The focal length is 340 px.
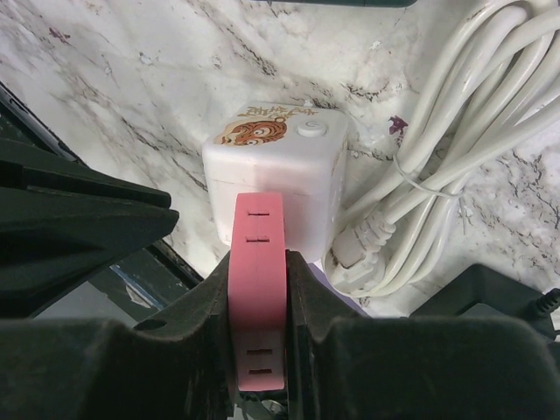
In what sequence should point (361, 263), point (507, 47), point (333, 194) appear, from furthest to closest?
point (361, 263), point (333, 194), point (507, 47)

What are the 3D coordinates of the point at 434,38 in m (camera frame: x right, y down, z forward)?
(0.063, -0.072, 0.141)

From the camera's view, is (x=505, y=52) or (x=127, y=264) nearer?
(x=505, y=52)

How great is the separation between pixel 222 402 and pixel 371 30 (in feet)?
0.494

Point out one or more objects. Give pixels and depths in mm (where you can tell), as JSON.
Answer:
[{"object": "white cube socket", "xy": [280, 161], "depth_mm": 135}, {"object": "coiled cord", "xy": [451, 108]}, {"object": "pink plug", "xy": [256, 223], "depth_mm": 121}]

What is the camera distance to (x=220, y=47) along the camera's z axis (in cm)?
17.2

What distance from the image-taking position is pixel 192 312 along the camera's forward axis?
3.22 inches

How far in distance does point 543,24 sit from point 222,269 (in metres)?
0.133

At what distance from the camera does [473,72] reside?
0.391 ft

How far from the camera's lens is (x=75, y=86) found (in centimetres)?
21.9

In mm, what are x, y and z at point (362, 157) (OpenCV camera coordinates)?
(43, -30, 184)

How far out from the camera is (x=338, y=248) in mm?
182

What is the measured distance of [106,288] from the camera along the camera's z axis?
0.375m

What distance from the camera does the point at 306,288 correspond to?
3.82 inches

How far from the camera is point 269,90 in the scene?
0.585ft

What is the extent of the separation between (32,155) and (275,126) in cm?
10.4

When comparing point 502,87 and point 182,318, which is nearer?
point 182,318

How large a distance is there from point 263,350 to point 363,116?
120 millimetres
